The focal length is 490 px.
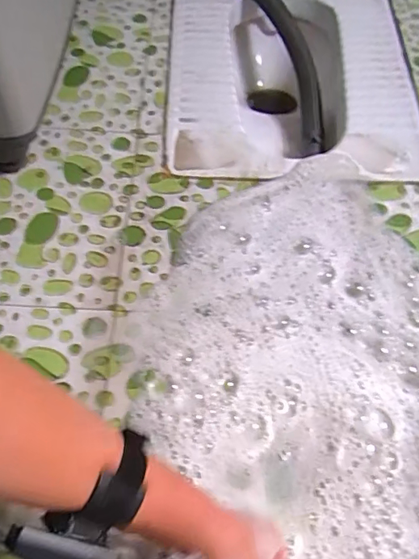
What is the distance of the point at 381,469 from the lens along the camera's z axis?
47.9 cm

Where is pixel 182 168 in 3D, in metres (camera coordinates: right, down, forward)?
(-0.040, -0.158, 0.710)

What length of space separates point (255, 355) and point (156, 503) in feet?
0.840

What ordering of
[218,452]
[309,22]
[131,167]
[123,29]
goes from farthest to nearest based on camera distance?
[309,22], [123,29], [131,167], [218,452]

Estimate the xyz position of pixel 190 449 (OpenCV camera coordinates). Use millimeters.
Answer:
(-19, 173, 485)

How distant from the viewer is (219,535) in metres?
0.334

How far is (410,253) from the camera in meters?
0.635

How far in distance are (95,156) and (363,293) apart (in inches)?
16.41

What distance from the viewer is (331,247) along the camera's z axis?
2.066 ft

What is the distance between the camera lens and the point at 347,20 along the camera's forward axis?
91.5 cm

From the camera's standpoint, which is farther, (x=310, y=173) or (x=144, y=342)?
(x=310, y=173)

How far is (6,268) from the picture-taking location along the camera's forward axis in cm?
59.6

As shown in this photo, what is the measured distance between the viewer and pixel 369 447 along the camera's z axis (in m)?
0.491

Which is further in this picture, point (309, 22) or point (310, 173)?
point (309, 22)

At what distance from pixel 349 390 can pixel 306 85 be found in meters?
0.543

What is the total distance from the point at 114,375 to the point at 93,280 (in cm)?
12.9

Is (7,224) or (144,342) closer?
(144,342)

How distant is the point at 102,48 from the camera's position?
84.2 centimetres

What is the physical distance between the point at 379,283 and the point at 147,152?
1.224 ft

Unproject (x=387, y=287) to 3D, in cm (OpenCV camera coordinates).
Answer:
(21.6, 1.1, 59.7)

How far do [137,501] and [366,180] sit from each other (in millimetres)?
560

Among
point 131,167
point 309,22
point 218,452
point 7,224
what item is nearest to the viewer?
point 218,452

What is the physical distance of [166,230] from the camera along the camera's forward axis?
2.108ft
